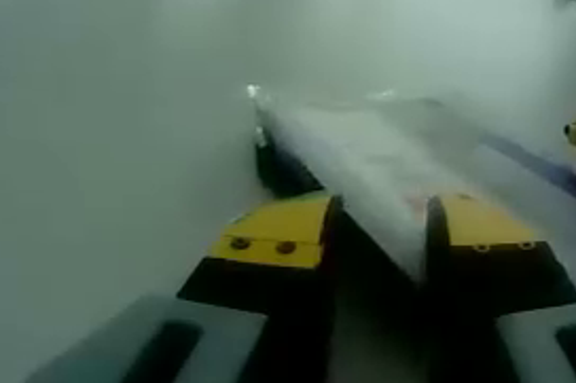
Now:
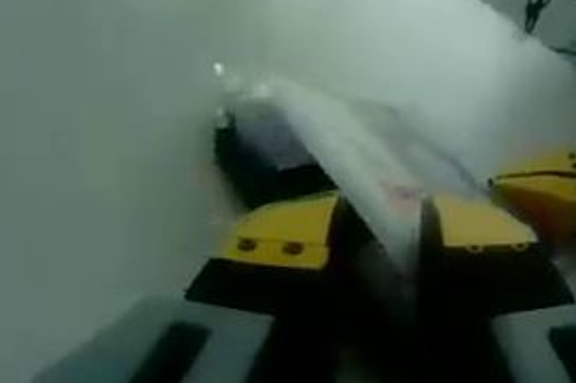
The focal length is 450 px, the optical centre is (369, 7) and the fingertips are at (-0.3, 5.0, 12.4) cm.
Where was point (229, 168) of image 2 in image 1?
[271, 182]
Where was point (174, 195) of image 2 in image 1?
[213, 209]
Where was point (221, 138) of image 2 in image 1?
[262, 156]
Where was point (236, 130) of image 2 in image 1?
[274, 146]
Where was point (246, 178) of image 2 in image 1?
[290, 189]
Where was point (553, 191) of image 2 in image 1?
out of view
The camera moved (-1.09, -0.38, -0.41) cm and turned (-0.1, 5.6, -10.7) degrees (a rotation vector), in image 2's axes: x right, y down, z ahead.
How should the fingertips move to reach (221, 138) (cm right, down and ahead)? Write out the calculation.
In image 1: (262, 156)
Lens distortion: noticeable, but triangulation still works here
With the camera's turn undone = (262, 156) rotated by (0.1, -5.6, 10.7) degrees = (188, 133)
Disparity in x = 188 − 221 = -33 px
Pixels from centre = 188 − 369 = -181 px
Depth = (focal length × move right − pixels from centre × move ahead) ÷ disparity = (450 × (-1.09) − (-181) × (-0.41)) ÷ (-33) = (-490.5 − 74.21) ÷ (-33) = -564.71 ÷ (-33) = 17.1 cm
Right of the camera ≈ -6.0 cm
Down from the camera ≈ 5.4 cm
From the fingertips = (right, down, depth) − fingertips = (-6.0, 5.4, 17.1) − (-0.3, 5.0, 12.4) = (-5.7, 0.4, 4.7) cm
Is that point where the fingertips would close? no
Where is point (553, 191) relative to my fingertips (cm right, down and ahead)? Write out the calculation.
In image 1: out of view, so can't triangulate
Depth by eye ≈ 21.7 cm
Right of the camera ≈ 10.1 cm
Down from the camera ≈ 10.1 cm
From the fingertips = (right, down, depth) − fingertips = (10.1, 10.1, 21.7) − (-0.3, 5.0, 12.4) = (10.4, 5.1, 9.3) cm
Is that point where the fingertips would close? no
